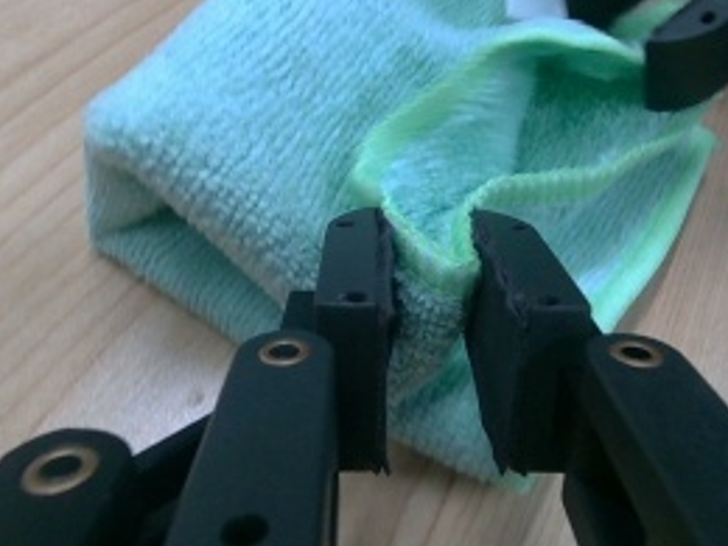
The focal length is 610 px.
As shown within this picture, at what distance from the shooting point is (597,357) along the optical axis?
7.0 cm

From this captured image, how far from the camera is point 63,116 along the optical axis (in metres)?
0.156

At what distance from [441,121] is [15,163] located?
0.332 ft

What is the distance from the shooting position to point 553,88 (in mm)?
148

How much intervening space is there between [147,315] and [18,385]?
2.6 cm

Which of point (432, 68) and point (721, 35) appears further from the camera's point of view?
point (432, 68)

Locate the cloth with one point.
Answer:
(284,105)

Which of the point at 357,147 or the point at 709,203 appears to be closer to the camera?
the point at 357,147

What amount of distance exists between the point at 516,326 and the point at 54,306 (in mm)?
96

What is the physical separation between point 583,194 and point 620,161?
11mm

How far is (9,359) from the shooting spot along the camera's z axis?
119mm

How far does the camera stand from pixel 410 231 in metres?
0.100

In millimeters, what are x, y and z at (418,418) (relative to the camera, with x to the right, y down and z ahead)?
(9, 25, 103)

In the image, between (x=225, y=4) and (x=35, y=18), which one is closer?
(x=225, y=4)

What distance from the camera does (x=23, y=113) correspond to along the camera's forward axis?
0.155 m

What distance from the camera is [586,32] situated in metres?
0.135

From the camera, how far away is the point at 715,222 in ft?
0.516

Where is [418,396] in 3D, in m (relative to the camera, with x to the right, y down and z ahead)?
(0.009, 0.021, 0.103)
